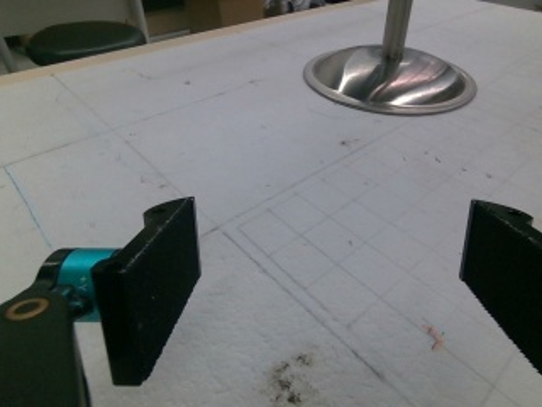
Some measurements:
**what is the distance from camera to the surface at (270,219) minus the distance to the surface at (243,350)
(A) 5 cm (B) 8 cm**
(A)

**What's the distance from my viewpoint to the surface at (439,380)?
(A) 37 cm (B) 21 cm (C) 12 cm (D) 7 cm**
(C)

**in the picture how much farther away the surface at (292,194) is than the surface at (53,328)
(A) 24 cm (B) 5 cm (C) 9 cm (D) 15 cm**
(D)

**Out of the surface at (27,26) and the surface at (429,238), which is closer in?
(A) the surface at (429,238) (B) the surface at (27,26)**
(A)

